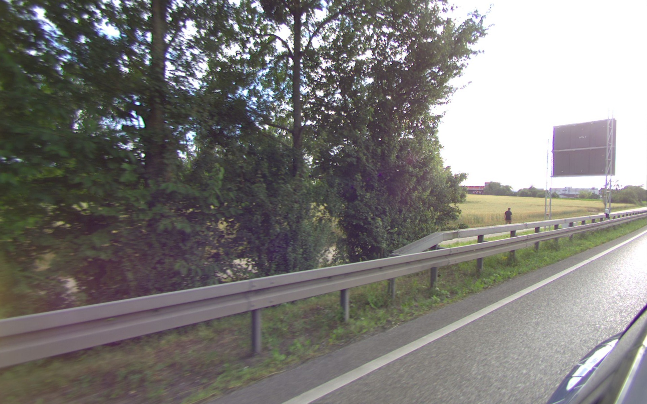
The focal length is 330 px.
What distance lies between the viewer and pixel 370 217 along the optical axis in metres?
7.49

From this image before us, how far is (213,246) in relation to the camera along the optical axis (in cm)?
550

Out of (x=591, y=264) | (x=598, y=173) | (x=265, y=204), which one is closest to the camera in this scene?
(x=265, y=204)

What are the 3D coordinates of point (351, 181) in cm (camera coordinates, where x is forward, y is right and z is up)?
(771, 75, 36)

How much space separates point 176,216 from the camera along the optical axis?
5.00 metres

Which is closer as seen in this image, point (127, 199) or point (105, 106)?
point (127, 199)

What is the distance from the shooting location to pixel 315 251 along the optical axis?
14709 millimetres

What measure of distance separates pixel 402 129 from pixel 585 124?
2215 centimetres

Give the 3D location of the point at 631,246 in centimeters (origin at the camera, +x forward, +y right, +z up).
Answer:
(1087, 1015, -153)

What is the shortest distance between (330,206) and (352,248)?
1.88 metres

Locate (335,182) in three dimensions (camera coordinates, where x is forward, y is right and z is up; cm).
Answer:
(727, 36, 33)

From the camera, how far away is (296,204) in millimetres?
6495

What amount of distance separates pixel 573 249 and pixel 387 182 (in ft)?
22.0

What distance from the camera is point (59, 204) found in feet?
14.9

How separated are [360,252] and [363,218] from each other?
45.8 inches

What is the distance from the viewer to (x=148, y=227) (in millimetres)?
4658

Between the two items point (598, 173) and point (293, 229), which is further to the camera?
point (598, 173)

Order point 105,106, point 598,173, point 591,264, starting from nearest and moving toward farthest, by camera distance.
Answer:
point 105,106, point 591,264, point 598,173

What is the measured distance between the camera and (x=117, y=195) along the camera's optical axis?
447 centimetres

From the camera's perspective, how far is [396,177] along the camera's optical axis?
28.1ft

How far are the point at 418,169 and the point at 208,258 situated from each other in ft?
27.2

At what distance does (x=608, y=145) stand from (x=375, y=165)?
23284 mm
